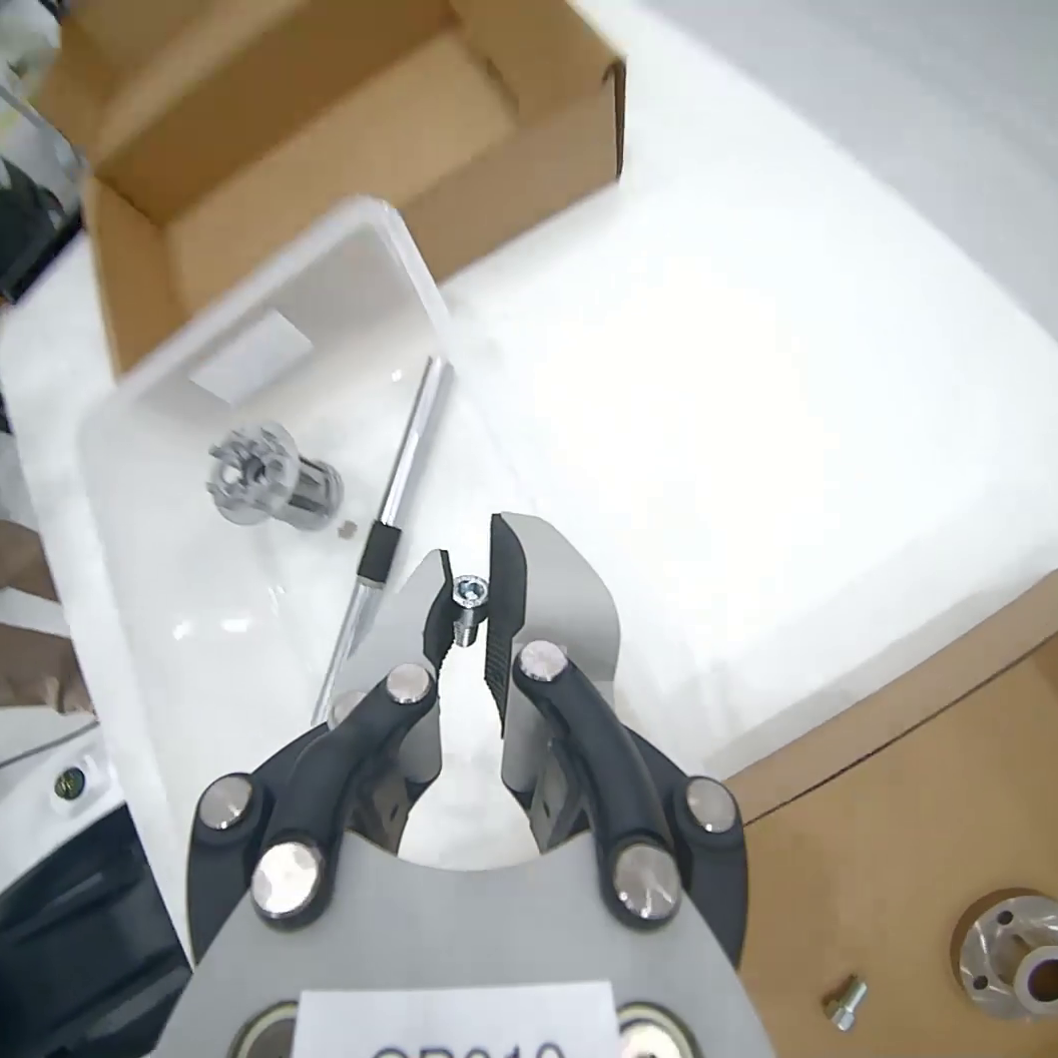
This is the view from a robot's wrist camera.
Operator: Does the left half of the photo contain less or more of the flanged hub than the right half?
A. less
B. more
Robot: B. more
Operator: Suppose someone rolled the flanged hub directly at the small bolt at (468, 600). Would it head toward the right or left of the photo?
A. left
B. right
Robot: B. right
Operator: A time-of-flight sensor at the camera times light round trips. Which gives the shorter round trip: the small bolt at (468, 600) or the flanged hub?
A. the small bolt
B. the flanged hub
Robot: A. the small bolt
